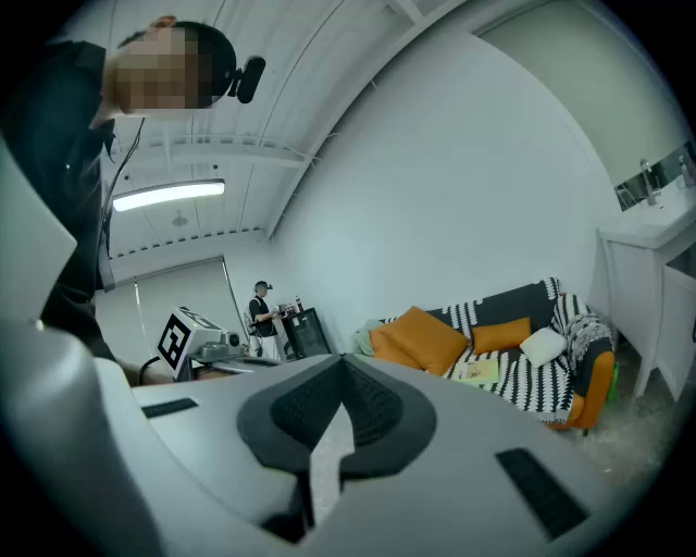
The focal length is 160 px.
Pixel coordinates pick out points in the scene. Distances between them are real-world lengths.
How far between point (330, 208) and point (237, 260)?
2.227m

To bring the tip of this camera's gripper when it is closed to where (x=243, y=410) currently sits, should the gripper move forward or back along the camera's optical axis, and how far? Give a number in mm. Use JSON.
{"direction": "back", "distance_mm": 61}

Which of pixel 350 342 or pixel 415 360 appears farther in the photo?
pixel 350 342

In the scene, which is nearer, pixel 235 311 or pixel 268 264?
pixel 235 311

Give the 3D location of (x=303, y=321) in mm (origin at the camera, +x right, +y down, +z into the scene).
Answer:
(-596, 645, 2199)

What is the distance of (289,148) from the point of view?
65.66 inches

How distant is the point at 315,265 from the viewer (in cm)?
242.2

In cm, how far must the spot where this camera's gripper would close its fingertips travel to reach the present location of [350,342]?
162.1

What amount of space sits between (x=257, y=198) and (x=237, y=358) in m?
2.876

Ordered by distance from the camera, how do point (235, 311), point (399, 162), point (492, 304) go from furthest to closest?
1. point (235, 311)
2. point (399, 162)
3. point (492, 304)

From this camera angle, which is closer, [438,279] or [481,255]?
[481,255]

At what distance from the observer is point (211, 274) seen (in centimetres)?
264.5

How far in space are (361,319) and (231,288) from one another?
2536mm

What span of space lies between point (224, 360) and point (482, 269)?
1346mm

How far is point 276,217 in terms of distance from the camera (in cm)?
283.5

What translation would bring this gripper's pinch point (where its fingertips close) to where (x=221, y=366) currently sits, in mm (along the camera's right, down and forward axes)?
(-146, 58, 50)

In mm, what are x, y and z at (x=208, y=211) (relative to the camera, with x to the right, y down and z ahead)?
(-2198, -1009, 2055)

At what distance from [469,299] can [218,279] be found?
148.51 inches

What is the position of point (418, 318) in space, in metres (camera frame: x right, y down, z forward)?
(0.565, 0.342, 1.219)

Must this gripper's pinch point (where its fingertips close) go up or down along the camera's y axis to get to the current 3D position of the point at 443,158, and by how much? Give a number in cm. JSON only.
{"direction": "up", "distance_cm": 90.9}

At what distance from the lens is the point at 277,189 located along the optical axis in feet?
7.823

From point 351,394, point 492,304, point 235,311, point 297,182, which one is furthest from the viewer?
point 235,311

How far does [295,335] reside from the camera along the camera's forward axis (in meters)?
2.149

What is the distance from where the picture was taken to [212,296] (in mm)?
2563

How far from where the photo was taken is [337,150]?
1654 millimetres

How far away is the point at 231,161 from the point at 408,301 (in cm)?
236.6

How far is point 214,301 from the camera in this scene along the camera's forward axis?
8.411ft
